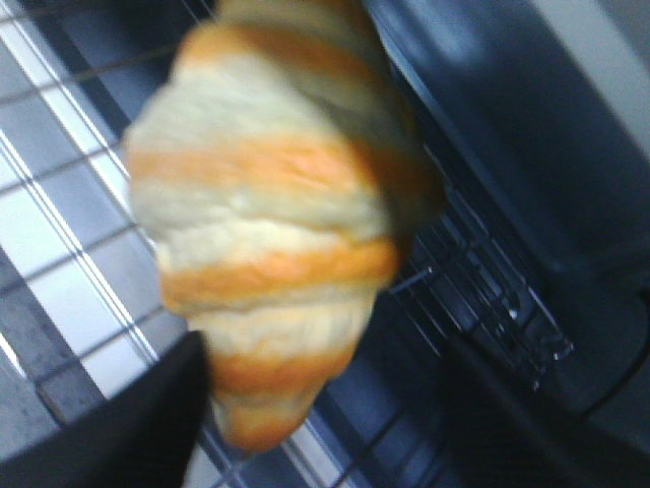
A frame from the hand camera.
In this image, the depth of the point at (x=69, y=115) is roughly 180 mm.
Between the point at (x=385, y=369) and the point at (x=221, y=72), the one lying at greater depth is the point at (x=385, y=369).
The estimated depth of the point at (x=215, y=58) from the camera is 125 mm.
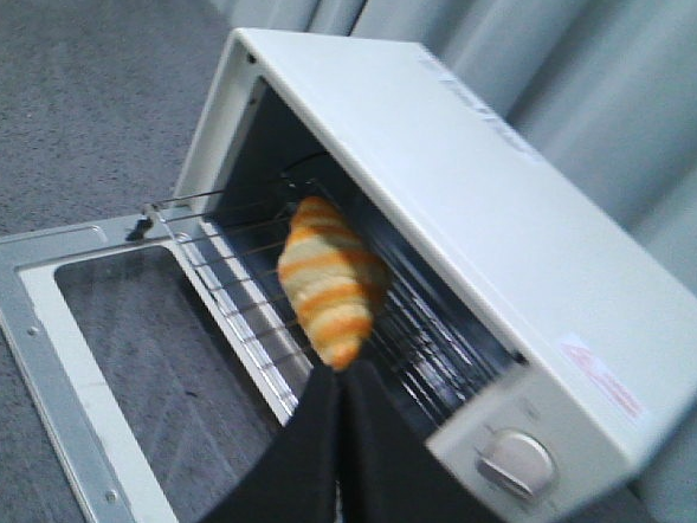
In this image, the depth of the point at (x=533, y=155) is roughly 467 mm.
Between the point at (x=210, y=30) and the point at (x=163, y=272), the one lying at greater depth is the point at (x=210, y=30).
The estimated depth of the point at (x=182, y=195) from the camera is 482 mm.
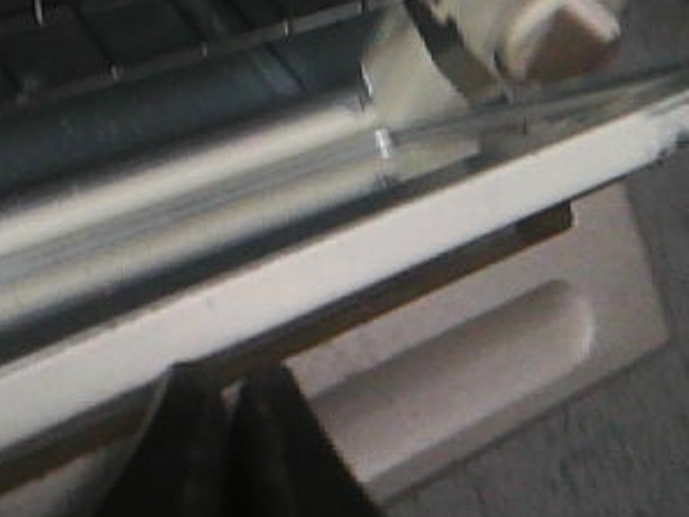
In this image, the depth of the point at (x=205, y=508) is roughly 87 mm.
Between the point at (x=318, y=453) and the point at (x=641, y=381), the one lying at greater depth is the point at (x=641, y=381).
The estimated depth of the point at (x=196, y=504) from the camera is 87 mm.
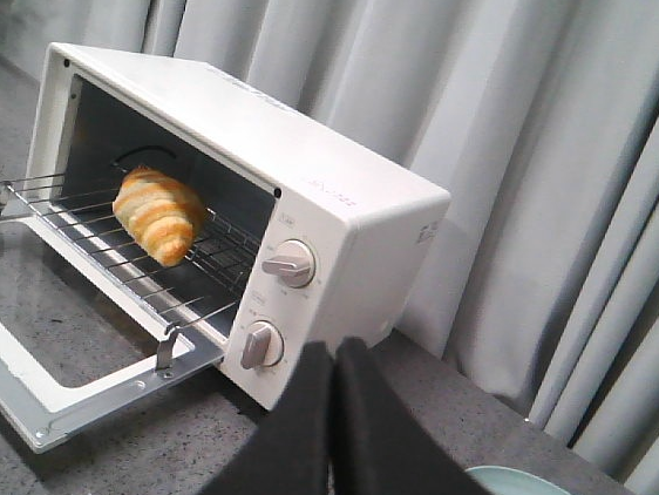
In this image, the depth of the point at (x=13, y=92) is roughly 984 mm.
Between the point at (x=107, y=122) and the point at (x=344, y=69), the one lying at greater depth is the point at (x=344, y=69).
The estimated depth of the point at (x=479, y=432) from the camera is 599 mm.
